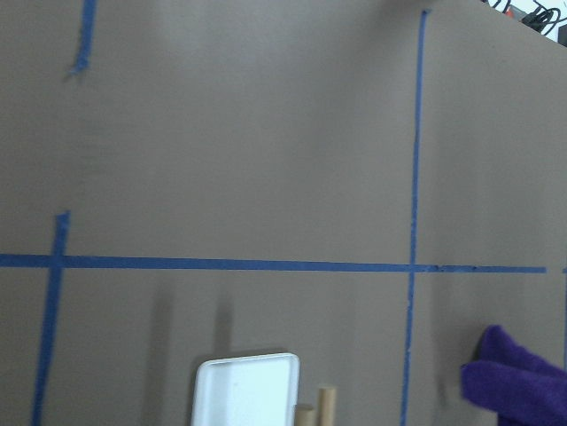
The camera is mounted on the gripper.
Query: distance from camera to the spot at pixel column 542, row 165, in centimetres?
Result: About 68.7 cm
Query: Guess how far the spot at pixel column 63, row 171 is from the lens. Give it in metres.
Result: About 0.333 m
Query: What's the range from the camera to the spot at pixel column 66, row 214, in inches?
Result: About 13.1 in
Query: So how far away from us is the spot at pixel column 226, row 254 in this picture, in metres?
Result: About 0.401 m
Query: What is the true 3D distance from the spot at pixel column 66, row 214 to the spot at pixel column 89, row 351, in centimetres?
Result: About 11.4 cm
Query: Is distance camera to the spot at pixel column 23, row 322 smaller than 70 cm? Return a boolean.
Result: True
